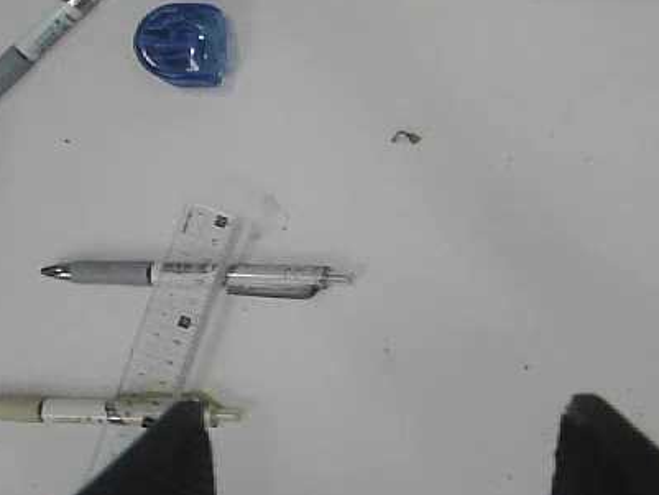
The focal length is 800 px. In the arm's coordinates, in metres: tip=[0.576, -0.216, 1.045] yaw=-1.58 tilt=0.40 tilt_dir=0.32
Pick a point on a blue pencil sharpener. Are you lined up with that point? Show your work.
Blue pencil sharpener: at (179, 40)
Going straight down, the gripper lands at: (441, 276)
Error right in the picture ≈ -0.121 m
Error up in the picture ≈ 0.111 m
Picture right, in the arm's axes = (cos(yaw), sin(yaw)) = (cos(-1.58), sin(-1.58)) = (-0.009, -1.000)
Picture up, in the arm's axes = (-sin(yaw), cos(yaw)) = (1.000, -0.009)
Move = error right × picture right + error up × picture up = -0.121 × (-0.009, -1.000) + 0.111 × (1.000, -0.009) = (0.112, 0.120) m
New position = tip + move = (0.576, -0.216) + (0.112, 0.120) = (0.688, -0.096) m
Length of the move = √(0.112² + 0.120²) = 0.164 m
Lined up (within 0.02 m)? 0.164 ≥ 0.02, so no
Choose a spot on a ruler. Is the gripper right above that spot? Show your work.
Ruler: at (183, 298)
Going straight down, the gripper lands at: (441, 276)
Error right in the picture ≈ -0.121 m
Error up in the picture ≈ -0.010 m
Picture right, in the arm's axes = (cos(yaw), sin(yaw)) = (cos(-1.58), sin(-1.58)) = (-0.009, -1.000)
Picture up, in the arm's axes = (-sin(yaw), cos(yaw)) = (1.000, -0.009)
Move = error right × picture right + error up × picture up = -0.121 × (-0.009, -1.000) + (-0.010) × (1.000, -0.009) = (-0.009, 0.121) m
New position = tip + move = (0.576, -0.216) + (-0.009, 0.121) = (0.567, -0.095) m
Length of the move = √((-0.009)² + 0.121²) = 0.121 m
Lined up (within 0.02 m)? 0.121 ≥ 0.02, so no
